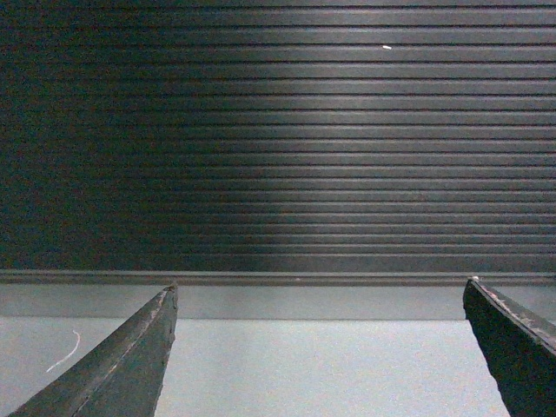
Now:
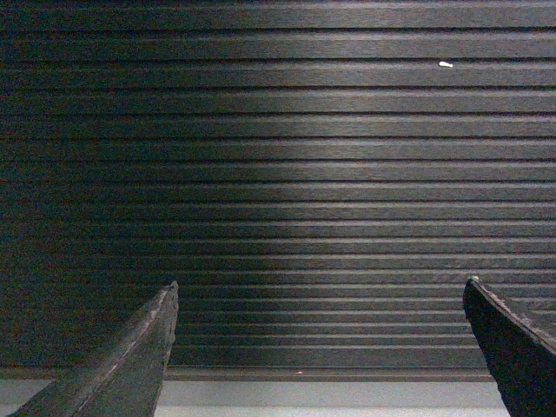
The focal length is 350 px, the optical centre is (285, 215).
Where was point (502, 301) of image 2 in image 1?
on the gripper
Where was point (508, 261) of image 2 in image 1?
[395, 170]
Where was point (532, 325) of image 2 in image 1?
on the gripper
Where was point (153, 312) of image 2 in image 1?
on the gripper
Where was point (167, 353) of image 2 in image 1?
on the gripper
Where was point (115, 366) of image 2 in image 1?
on the gripper
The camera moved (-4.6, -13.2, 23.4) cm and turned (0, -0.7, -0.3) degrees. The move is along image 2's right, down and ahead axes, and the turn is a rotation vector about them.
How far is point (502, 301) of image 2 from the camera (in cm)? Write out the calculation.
Same point in image 1: it moves with the camera, so can't triangulate
Estimated depth ≈ 8.5 cm
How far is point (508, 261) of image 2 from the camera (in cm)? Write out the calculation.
Same point in image 1: (395, 170)
Lens distortion: small
Without the rotation = (395, 170) rotated by (0, 0.7, 0.3) degrees = (400, 170)
Parallax in x = 400 - 508 = -108 px
Pixels from centre = 400 - 285 = 115 px
Depth = (focal length × move right - pixels from centre × move ahead) / parallax = (350 × (-4.6) - 115 × 23.4) / (-108) = (-1610 - 2691) / (-108) = -4301 / (-108) = 39.8 cm
